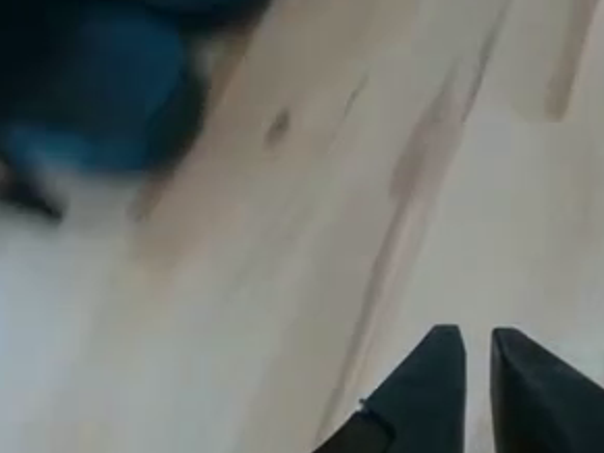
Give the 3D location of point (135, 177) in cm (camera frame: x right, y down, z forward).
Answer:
(-7.5, -2.3, 33.2)

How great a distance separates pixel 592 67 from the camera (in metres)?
0.320

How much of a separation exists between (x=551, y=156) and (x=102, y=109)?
20.4 cm

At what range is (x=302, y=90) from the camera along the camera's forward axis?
13.36 inches

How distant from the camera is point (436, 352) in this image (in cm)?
9.0

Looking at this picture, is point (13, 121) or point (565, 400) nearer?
point (565, 400)

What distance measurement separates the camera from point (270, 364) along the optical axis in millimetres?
286

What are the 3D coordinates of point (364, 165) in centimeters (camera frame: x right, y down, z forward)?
(3.0, -2.9, 31.6)

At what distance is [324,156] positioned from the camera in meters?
0.321

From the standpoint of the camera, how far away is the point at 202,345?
294mm

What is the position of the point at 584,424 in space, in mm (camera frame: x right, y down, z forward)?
(30, 21, 67)

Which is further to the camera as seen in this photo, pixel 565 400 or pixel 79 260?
pixel 79 260

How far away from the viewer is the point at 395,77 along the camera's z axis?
0.334 metres

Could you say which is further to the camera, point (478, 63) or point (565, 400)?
point (478, 63)

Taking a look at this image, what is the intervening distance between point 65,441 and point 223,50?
0.197 m

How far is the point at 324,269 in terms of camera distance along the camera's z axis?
298mm

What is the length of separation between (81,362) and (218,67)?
6.12 inches

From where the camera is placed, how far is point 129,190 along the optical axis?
330 mm

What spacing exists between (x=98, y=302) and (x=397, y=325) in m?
0.130

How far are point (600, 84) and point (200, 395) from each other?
23.7 centimetres

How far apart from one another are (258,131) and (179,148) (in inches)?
1.47
